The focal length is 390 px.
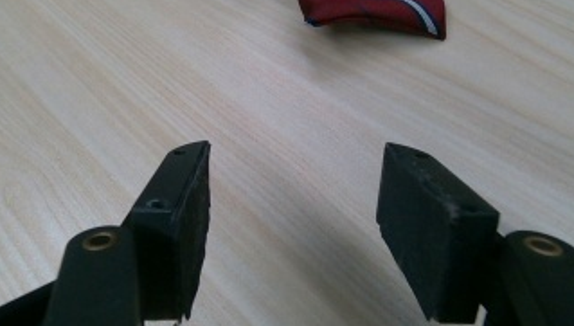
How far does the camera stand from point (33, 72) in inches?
7.22

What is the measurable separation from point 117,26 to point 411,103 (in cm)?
14.5

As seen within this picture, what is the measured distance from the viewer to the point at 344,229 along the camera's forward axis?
0.143 m

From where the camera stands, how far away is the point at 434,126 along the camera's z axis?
0.153 meters

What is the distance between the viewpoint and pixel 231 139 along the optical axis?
0.524 feet

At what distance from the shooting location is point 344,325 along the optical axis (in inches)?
5.20

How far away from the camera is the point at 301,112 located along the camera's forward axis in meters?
0.161

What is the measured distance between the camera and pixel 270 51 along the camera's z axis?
0.568 ft

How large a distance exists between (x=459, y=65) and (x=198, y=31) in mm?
116

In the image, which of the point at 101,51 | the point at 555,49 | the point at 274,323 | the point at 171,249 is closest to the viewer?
the point at 171,249

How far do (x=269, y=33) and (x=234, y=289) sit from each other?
0.111 metres

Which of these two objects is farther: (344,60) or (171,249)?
(344,60)

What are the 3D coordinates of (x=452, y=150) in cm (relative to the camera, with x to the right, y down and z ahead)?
(6.1, -0.5, 14.9)

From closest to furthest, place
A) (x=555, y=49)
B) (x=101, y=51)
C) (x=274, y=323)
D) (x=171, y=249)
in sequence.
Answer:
(x=171, y=249) → (x=274, y=323) → (x=555, y=49) → (x=101, y=51)

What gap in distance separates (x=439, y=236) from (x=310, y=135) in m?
0.087

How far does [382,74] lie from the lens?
163 mm

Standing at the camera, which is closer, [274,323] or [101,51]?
[274,323]

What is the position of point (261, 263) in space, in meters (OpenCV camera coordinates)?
(-0.009, 0.036, 0.142)

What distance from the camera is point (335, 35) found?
172 millimetres

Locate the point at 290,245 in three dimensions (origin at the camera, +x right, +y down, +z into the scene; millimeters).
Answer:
(1, 30, 143)

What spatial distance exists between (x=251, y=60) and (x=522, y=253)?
0.133 m

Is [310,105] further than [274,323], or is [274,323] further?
[310,105]

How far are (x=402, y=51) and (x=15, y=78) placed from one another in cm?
18.5
